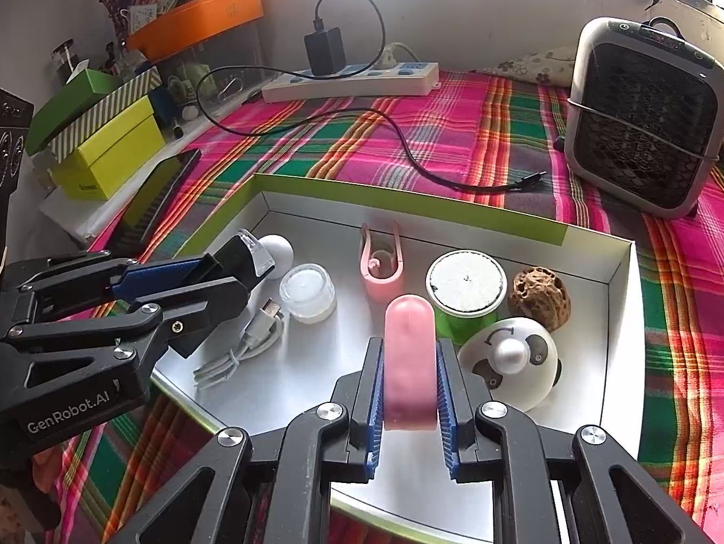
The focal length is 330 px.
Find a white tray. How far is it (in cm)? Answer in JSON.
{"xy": [413, 500], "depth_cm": 10.5}
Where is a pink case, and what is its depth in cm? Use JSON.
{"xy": [410, 392], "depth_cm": 9.7}
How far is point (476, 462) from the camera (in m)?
0.065
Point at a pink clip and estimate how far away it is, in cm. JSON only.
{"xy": [381, 267], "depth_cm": 16.6}
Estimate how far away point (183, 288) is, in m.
0.110
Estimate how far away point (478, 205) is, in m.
0.159
